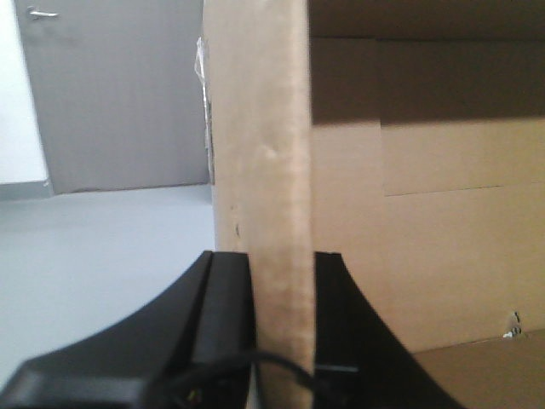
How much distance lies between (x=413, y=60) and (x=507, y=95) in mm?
93

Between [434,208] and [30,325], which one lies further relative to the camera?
[30,325]

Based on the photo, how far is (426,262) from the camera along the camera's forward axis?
34.4 cm

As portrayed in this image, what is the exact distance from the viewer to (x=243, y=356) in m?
0.08

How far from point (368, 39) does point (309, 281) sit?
0.29 metres

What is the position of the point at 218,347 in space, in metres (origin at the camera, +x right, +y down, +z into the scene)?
(-0.008, 0.030, 0.078)

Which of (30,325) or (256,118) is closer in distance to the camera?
(256,118)

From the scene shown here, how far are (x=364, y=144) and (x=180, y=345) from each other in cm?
29.0

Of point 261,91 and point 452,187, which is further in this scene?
point 452,187

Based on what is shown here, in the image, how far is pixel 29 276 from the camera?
1.67 metres

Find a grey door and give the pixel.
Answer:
[118,94]

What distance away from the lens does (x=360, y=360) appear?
0.07m

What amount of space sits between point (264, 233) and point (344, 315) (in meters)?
0.03

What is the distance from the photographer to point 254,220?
0.361 ft

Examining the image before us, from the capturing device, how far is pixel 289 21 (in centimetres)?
9.6

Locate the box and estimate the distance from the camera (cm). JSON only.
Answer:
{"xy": [260, 154], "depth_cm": 10.6}

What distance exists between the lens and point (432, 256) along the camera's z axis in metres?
0.34

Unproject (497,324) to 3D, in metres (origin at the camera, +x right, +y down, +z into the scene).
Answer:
(0.207, 0.122, 0.372)

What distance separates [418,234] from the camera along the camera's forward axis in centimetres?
34.0
